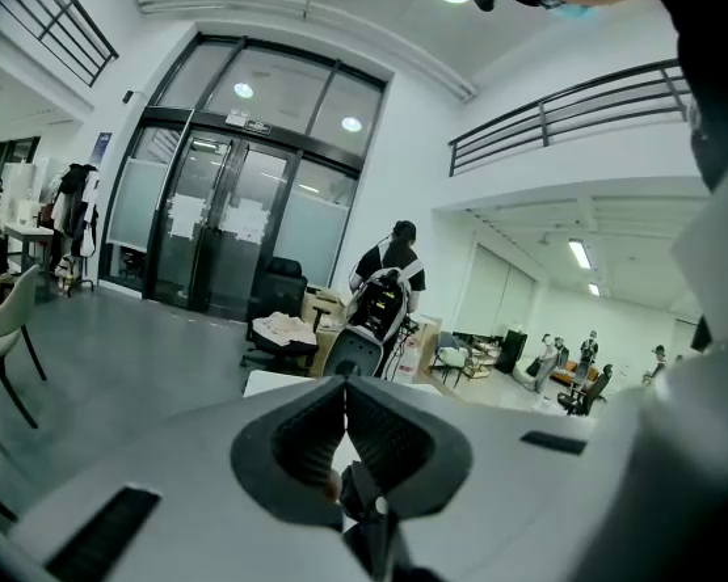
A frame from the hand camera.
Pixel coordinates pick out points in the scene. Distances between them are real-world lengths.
* **direct distance point (336, 142)–point (226, 160):** 1.61 m
* **point (426, 188)/point (164, 274) farther from lens:** Point (426, 188)
* **farther target (point (336, 142), point (226, 160)):** Point (336, 142)
* **camera range to point (175, 286):** 2.04 m
